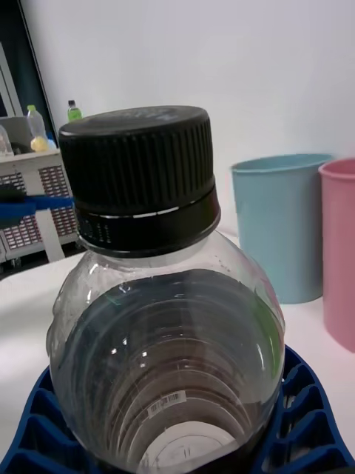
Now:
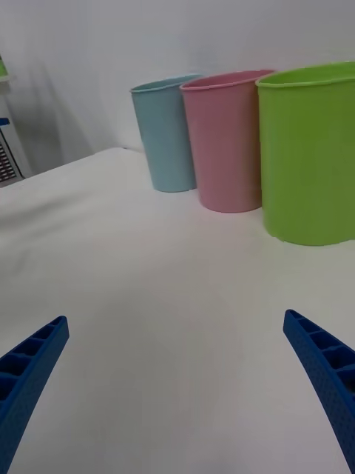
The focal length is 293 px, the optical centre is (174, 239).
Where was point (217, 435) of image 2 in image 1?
out of view
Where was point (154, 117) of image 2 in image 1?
[268, 206]
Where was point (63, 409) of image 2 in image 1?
out of view
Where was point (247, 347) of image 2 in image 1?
out of view
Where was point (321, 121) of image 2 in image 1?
out of view
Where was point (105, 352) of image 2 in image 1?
out of view
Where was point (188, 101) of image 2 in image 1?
[343, 195]
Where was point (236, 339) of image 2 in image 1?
out of view
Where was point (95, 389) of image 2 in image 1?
out of view
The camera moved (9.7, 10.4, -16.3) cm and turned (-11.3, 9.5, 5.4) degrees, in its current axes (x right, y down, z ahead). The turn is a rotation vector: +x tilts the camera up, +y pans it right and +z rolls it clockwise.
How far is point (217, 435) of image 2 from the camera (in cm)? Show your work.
Same point in image 1: out of view, so can't triangulate
Depth ≈ 23.9 cm
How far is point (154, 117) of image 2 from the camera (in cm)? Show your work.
Same point in image 1: (268, 206)
Lens distortion: small
Corrected for the turn = (268, 206) rotated by (11.3, -9.5, -5.4) degrees = (213, 141)
Disparity in x = 213 - 154 = 59 px
Pixels from centre = 213 - 174 = 39 px
Depth = (focal length * move right - pixels from centre * move ahead) / disparity = (293 * 9.7 - 39 * (-16.3)) / 59 = (2842.1 - (-635.7)) / 59 = 3477.8 / 59 = 58.9 cm
